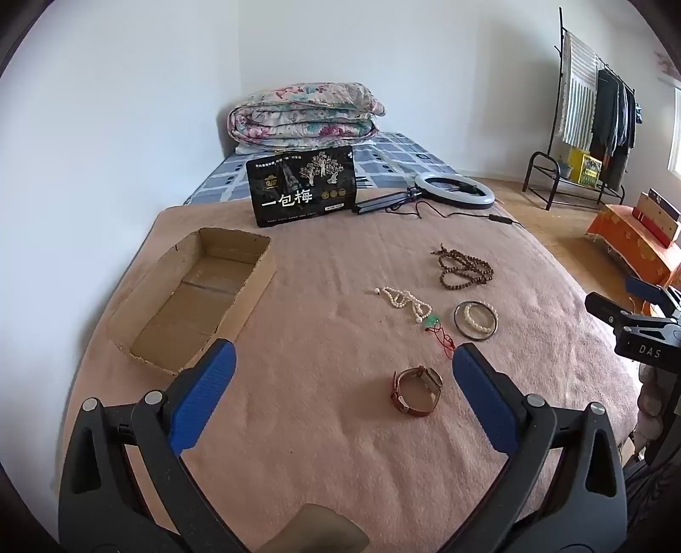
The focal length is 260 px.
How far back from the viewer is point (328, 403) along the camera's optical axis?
0.858ft

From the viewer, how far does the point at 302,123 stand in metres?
1.089

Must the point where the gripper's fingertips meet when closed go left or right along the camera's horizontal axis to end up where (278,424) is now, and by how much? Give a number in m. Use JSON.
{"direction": "left", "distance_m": 0.068}

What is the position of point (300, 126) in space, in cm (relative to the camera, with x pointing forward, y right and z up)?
(109.2, -19.2, 66.5)

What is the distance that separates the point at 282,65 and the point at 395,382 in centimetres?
173.6

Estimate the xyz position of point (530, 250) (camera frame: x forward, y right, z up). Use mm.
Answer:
(488, 433, 40)

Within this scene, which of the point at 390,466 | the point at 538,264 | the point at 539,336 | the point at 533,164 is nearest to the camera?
the point at 390,466

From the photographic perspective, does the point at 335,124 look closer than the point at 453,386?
No

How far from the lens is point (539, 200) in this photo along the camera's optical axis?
62.57 inches

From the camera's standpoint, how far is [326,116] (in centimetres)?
107.7

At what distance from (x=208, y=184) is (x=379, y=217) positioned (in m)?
0.656

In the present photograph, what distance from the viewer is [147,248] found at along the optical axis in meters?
0.483

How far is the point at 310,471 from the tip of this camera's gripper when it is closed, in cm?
18.3

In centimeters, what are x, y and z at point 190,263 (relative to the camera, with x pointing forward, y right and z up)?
(41.9, -27.4, 0.9)

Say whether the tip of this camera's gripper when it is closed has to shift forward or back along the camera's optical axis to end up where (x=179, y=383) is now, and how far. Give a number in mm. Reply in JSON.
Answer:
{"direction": "back", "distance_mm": 58}

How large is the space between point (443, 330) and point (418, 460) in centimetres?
17.6

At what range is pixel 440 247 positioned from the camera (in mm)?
493

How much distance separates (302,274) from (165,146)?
609mm

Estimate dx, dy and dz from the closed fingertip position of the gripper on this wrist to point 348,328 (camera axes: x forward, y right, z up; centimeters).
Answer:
(21.4, 1.0, -4.5)

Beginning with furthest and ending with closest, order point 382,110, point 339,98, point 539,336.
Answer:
point 382,110 > point 339,98 > point 539,336

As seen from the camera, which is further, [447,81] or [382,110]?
[447,81]

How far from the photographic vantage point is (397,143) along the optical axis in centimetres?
130.2

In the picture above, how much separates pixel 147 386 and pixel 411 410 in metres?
0.332

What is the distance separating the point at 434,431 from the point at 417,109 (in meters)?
1.839

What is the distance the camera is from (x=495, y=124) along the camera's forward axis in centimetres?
156.3

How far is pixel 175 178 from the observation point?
0.671 meters

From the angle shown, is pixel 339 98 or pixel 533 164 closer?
pixel 339 98
